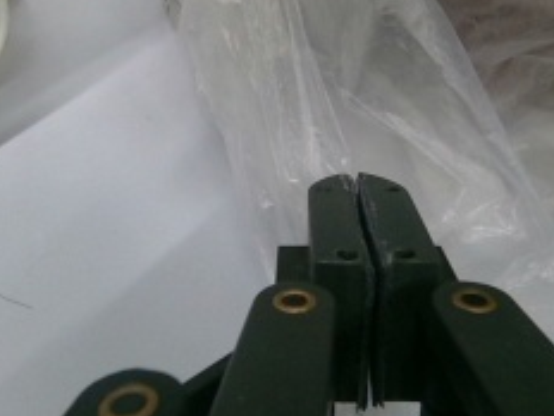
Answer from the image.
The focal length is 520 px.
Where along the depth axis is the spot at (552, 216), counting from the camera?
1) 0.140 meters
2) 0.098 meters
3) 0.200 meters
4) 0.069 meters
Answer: 1
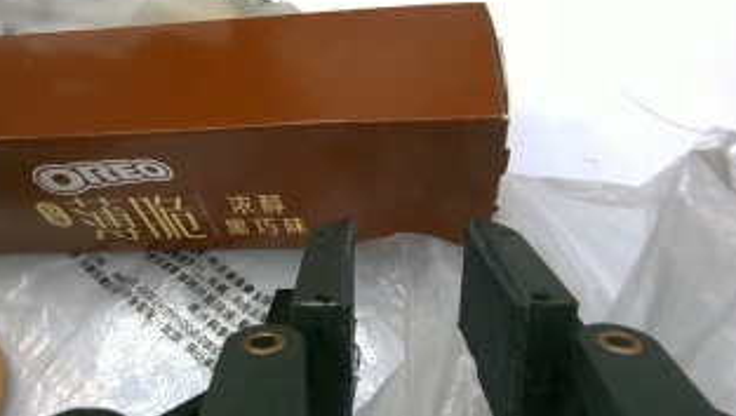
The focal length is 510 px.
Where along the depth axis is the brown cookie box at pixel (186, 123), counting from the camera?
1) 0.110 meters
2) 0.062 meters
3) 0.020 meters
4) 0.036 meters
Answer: 1
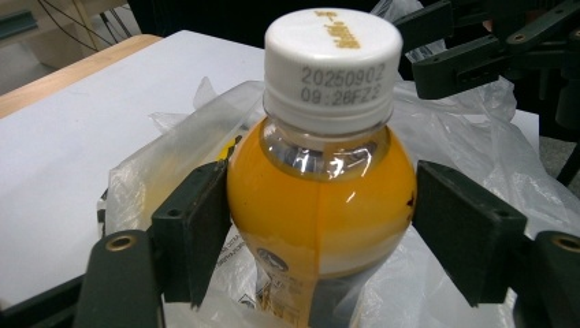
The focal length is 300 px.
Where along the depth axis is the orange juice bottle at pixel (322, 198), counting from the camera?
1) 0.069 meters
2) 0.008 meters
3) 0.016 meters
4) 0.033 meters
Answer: 1
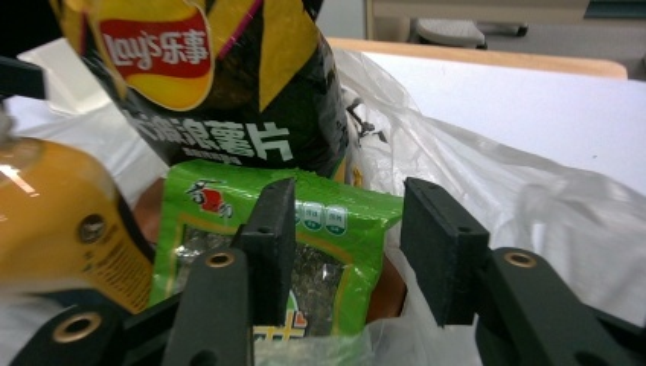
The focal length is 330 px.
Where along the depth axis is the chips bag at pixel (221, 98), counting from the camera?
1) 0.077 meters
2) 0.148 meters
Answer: 2
